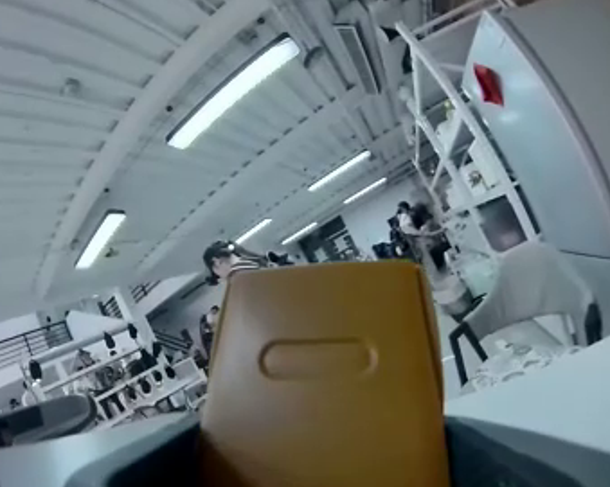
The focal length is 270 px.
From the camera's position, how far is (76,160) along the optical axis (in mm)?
2030

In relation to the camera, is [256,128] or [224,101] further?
[256,128]

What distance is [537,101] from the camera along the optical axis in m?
0.65

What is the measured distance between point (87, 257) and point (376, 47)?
12.551ft

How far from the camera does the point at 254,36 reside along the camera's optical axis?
6.383 feet

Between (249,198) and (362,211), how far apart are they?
204.3 cm

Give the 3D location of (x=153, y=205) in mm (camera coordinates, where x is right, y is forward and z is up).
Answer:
(-2034, 3471, 546)

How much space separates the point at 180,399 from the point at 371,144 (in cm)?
521.0

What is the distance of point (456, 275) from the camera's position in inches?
92.93

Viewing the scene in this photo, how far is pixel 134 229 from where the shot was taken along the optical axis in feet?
11.94

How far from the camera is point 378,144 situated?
4535 millimetres

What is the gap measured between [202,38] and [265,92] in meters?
1.08

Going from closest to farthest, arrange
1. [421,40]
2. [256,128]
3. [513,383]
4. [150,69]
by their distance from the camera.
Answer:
[513,383] → [421,40] → [150,69] → [256,128]

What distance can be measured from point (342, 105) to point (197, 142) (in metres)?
1.81

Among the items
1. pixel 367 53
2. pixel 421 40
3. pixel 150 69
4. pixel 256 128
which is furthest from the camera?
pixel 256 128

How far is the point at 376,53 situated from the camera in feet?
7.63

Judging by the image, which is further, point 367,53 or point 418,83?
point 367,53

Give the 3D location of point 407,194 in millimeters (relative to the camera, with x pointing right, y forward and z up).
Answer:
(1804, 4658, 891)

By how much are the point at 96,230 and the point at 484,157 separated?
3406mm

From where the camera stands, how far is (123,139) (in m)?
2.01

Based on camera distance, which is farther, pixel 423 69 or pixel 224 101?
pixel 224 101

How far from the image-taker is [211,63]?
79.03 inches

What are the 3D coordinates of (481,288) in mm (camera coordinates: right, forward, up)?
(1534, 2079, -359)
